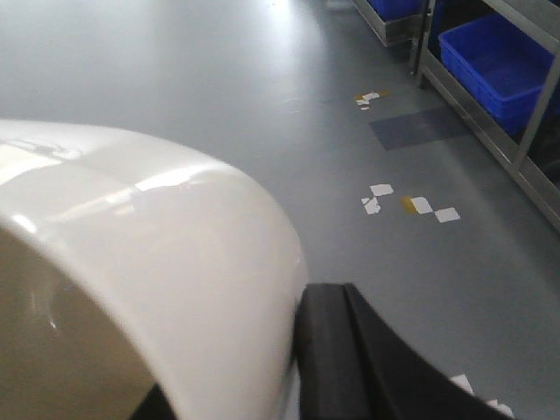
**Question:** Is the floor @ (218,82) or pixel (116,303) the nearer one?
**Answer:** pixel (116,303)

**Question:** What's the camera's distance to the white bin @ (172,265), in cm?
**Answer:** 8.8 cm

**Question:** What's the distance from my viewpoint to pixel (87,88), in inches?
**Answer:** 79.2 in

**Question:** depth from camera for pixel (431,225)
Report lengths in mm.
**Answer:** 1336 mm

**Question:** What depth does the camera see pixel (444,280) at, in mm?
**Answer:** 1212 mm

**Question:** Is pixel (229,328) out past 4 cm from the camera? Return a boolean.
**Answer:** true

